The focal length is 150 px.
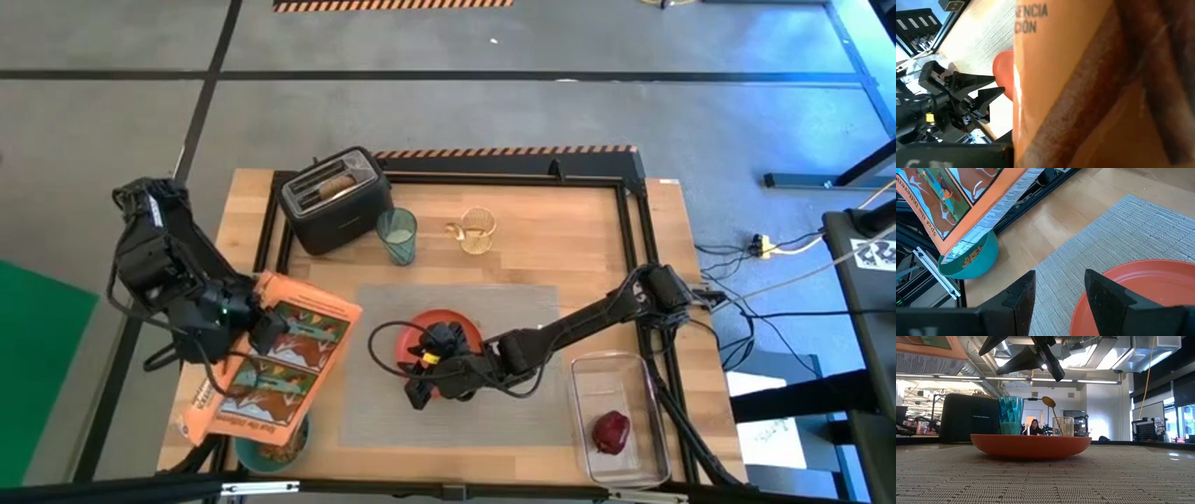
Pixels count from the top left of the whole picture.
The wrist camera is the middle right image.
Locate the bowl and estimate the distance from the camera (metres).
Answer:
[973, 262], 0.307 metres

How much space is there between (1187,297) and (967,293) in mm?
414

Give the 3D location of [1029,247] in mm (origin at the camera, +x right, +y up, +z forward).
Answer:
(-36, 10, 356)

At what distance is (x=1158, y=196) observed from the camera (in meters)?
0.28

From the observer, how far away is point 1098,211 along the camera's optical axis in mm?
319

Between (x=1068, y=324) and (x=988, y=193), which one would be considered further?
(x=1068, y=324)

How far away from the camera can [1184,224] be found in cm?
23.0

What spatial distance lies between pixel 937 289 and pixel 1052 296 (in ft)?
1.23

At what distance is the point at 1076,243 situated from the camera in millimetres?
301

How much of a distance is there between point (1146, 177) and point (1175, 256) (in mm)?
190

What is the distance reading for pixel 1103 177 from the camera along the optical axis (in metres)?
0.37

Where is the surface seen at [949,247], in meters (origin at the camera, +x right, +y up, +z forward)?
(-0.168, 0.008, 0.263)

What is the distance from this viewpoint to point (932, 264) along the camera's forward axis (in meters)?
0.39

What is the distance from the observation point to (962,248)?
0.27m

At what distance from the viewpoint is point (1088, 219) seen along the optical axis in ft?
1.05

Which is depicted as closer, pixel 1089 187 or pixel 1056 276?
pixel 1056 276

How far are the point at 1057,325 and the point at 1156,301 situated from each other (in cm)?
14.1
